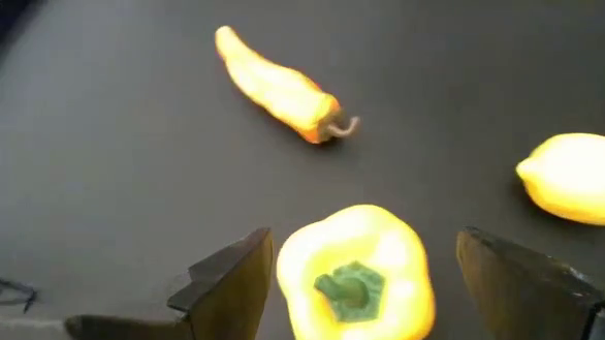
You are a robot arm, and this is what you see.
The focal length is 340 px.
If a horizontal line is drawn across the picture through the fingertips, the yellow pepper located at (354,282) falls below it.
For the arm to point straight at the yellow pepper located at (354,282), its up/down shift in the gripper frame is 31 mm down.
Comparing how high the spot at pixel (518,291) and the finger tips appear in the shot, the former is lower.
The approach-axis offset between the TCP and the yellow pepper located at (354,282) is 24 mm.
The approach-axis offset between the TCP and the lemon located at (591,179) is 77 mm.
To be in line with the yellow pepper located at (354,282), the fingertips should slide 1 mm to the left.
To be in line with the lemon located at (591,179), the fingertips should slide 131 mm to the right.
